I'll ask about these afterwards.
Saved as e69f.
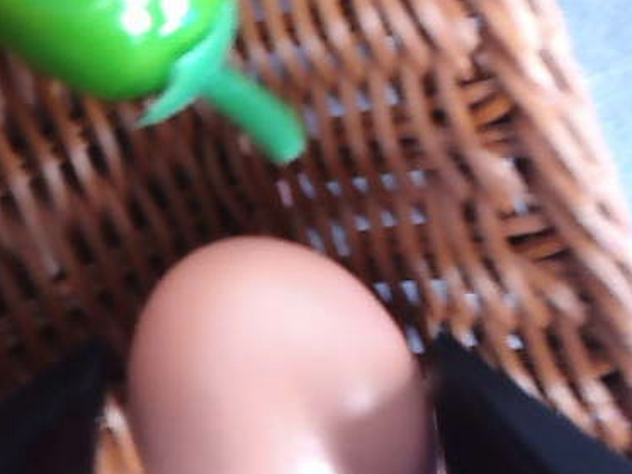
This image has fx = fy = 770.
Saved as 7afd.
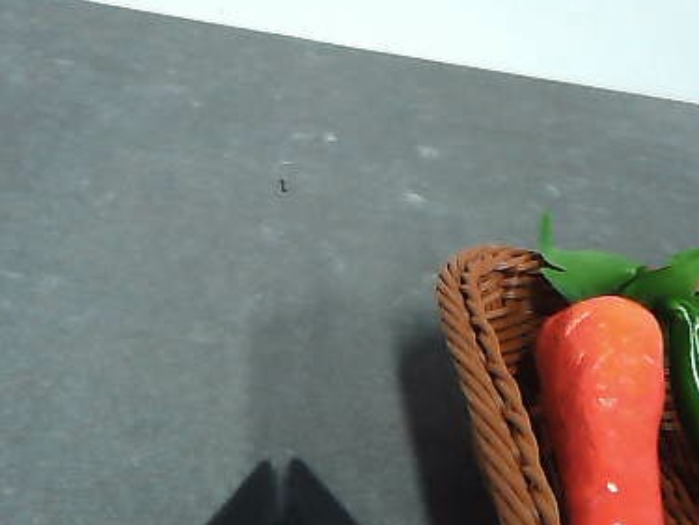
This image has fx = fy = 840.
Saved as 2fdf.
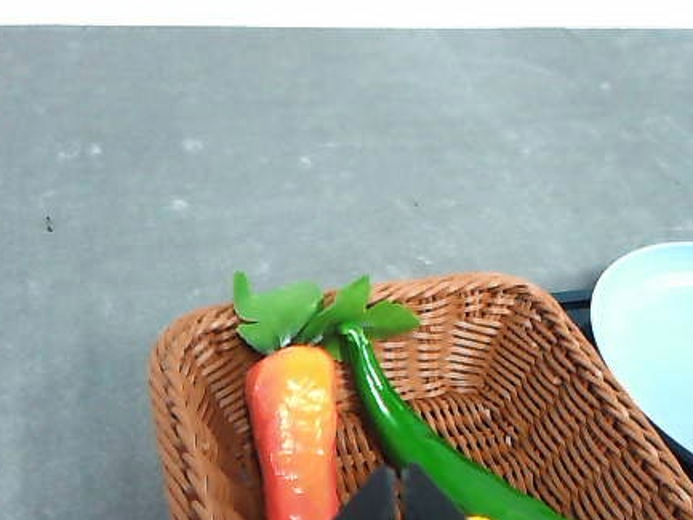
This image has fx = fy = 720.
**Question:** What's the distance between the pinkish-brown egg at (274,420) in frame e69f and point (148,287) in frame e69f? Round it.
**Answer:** 5 centimetres

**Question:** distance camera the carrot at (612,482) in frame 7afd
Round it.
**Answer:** 25 centimetres

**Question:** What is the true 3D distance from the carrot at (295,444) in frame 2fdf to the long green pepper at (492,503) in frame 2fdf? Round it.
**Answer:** 9 centimetres

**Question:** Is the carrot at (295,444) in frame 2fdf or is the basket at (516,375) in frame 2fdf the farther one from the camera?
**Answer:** the basket

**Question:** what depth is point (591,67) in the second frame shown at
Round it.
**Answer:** 76 centimetres

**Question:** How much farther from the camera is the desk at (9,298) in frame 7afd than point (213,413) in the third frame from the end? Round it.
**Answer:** 24 centimetres

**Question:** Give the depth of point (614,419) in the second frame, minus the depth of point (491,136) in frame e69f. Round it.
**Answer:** 15 centimetres

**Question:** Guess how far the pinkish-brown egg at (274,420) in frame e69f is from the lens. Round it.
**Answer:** 10 centimetres

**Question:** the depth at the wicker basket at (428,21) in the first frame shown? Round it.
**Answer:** 11 centimetres

